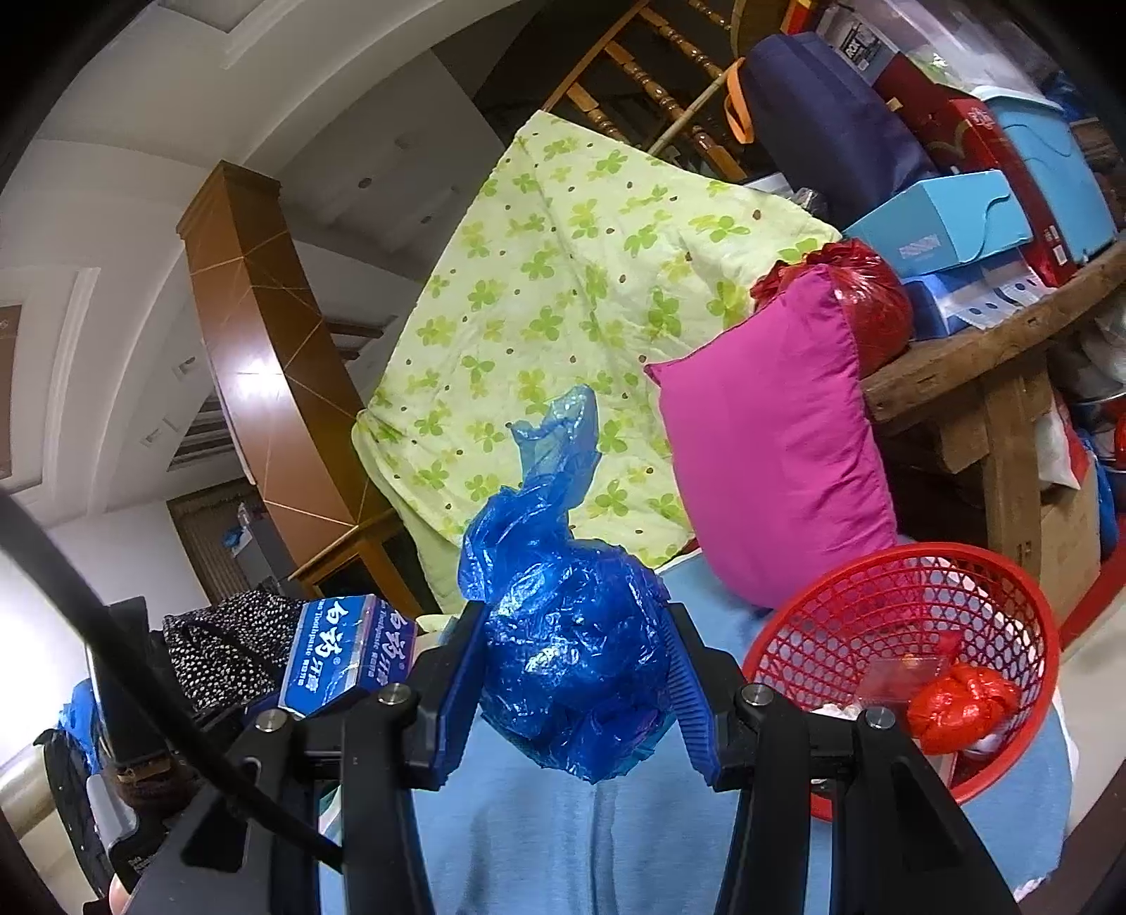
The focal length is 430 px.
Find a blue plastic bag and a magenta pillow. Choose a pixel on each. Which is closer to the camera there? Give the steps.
Blue plastic bag: at (576, 669), depth ≈ 10.0 cm
Magenta pillow: at (775, 459), depth ≈ 37.6 cm
Compare the depths: 10.0 < 37.6
Closer to the camera: blue plastic bag
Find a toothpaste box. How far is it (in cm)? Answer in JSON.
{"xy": [350, 643], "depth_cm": 21.9}
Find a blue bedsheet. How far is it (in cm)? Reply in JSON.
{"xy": [518, 837], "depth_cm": 36.8}
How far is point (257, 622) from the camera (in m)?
0.98
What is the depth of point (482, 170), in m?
2.66
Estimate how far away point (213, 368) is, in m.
1.20
